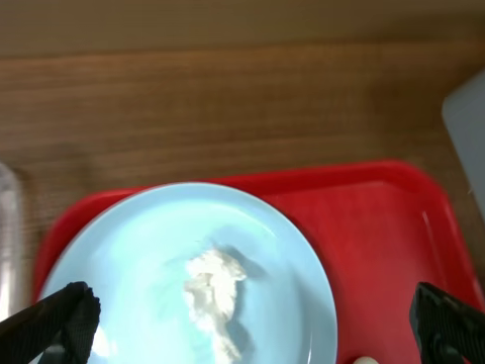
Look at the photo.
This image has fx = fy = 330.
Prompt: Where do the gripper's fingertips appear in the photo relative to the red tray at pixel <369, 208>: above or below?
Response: below

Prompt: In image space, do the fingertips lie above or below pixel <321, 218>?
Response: below

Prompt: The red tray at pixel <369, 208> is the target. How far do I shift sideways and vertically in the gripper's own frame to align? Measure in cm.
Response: right by 9.1 and down by 5.9

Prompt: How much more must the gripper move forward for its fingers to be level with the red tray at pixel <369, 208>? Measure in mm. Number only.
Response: 152

